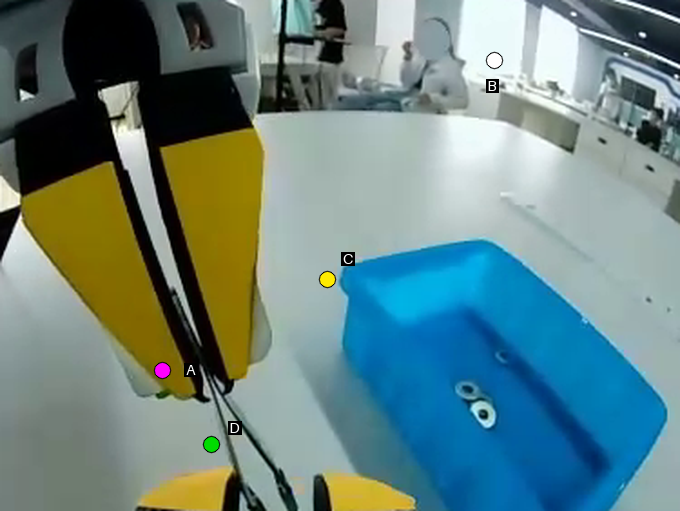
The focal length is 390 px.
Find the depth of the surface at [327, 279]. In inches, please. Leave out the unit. 10.9
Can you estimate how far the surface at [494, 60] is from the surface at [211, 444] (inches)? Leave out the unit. 206.8
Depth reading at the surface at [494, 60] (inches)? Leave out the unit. 165.6
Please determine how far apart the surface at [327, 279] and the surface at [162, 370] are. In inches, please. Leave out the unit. 8.7
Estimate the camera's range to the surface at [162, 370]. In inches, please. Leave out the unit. 2.3
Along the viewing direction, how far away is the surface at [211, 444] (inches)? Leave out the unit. 6.1
